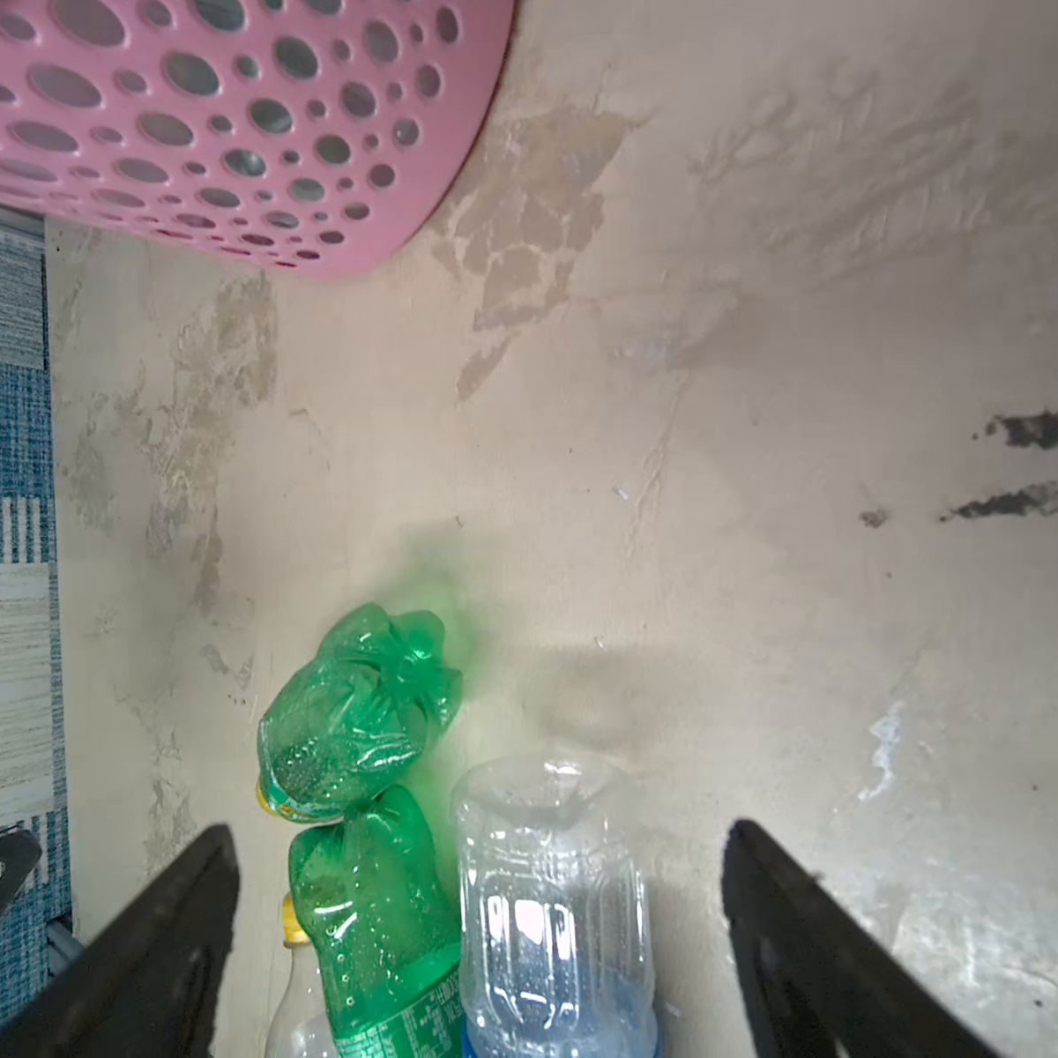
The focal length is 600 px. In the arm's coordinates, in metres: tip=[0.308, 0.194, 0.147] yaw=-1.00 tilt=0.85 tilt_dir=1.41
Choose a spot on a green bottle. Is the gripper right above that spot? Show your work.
Green bottle: pixel (361, 711)
Going straight down, the gripper lands at: (727, 707)
Error right in the picture ≈ -0.107 m
Error up in the picture ≈ -0.006 m
Picture right, in the arm's axes = (cos(yaw), sin(yaw)) = (cos(-1.00), sin(-1.00)) = (0.540, -0.841)
Picture up, in the arm's axes = (-sin(yaw), cos(yaw)) = (0.841, 0.540)
Move = error right · picture right + error up · picture up = -0.107 · (0.540, -0.841) + (-0.006) · (0.841, 0.540) = (-0.063, 0.087) m
Goal = tip + move = (0.308, 0.194) + (-0.063, 0.087) = (0.245, 0.281) m
Distance to move = √((-0.063)² + 0.087²) = 0.107 m
Lined up (within 0.02 m)? 0.107 ≥ 0.02, so no
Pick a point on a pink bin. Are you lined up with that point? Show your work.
Pink bin: pixel (261, 130)
Going straight down, the gripper lands at: (727, 707)
Error right in the picture ≈ -0.113 m
Error up in the picture ≈ 0.178 m
Picture right, in the arm's axes = (cos(yaw), sin(yaw)) = (cos(-1.00), sin(-1.00)) = (0.540, -0.841)
Picture up, in the arm's axes = (-sin(yaw), cos(yaw)) = (0.841, 0.540)
Move = error right · picture right + error up · picture up = -0.113 · (0.540, -0.841) + 0.178 · (0.841, 0.540) = (0.089, 0.191) m
Goal = tip + move = (0.308, 0.194) + (0.089, 0.191) = (0.397, 0.385) m
Distance to move = √(0.089² + 0.191²) = 0.211 m
Lined up (within 0.02 m)? 0.211 ≥ 0.02, so no
